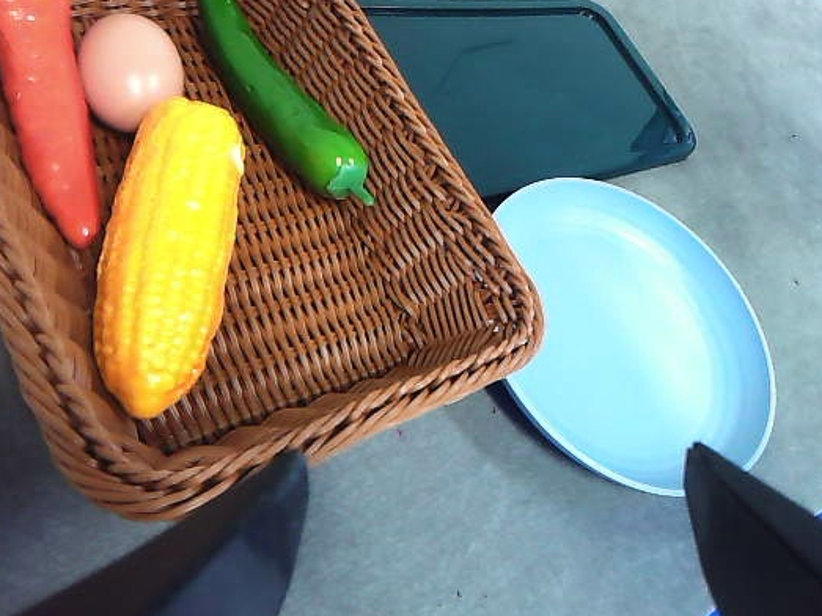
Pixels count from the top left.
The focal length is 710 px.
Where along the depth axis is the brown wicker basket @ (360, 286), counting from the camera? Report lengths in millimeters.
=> Depth: 351 millimeters.
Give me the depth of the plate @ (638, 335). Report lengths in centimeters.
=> Its depth is about 43 centimeters.
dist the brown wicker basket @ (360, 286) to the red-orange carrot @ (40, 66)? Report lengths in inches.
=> About 6 inches apart.
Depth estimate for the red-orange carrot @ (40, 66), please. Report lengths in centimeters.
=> 29 centimeters, roughly.
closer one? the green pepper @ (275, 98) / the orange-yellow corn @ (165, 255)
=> It's the orange-yellow corn.
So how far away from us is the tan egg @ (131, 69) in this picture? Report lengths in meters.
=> I'd say 0.31 meters.
